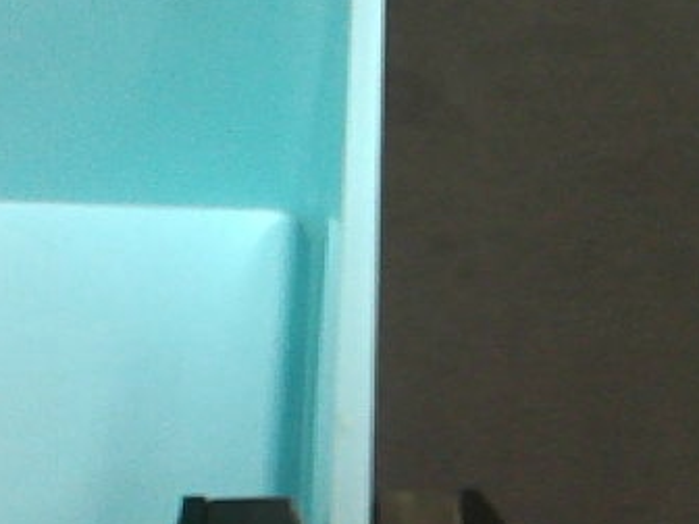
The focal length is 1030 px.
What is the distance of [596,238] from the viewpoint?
552 millimetres

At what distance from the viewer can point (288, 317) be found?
0.255 meters

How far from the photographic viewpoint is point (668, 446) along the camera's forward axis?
0.474 m

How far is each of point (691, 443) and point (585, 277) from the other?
0.102m

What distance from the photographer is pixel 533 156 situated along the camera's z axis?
58.9cm

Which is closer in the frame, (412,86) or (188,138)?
(188,138)

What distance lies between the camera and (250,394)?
0.787ft

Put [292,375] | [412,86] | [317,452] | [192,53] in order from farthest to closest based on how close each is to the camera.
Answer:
[412,86], [292,375], [192,53], [317,452]

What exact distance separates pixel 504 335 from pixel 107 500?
31.1 centimetres

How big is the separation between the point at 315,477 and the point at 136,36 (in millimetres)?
118

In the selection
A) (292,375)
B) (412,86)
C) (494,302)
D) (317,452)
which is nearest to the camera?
(317,452)

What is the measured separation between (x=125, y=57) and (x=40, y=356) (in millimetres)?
69

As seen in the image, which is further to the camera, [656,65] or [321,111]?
[656,65]

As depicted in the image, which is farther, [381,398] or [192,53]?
[381,398]

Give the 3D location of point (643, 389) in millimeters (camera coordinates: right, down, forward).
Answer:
(140, 61, 492)

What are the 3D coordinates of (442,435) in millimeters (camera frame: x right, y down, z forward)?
(41, 77, 454)

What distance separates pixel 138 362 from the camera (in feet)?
0.769

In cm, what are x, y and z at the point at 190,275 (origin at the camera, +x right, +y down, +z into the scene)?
(-3.9, 0.3, 25.0)

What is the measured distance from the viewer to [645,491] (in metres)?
0.459

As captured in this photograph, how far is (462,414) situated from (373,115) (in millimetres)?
335

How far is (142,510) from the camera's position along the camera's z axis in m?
0.222

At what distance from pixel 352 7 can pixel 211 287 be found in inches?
3.99

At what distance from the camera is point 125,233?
9.88 inches
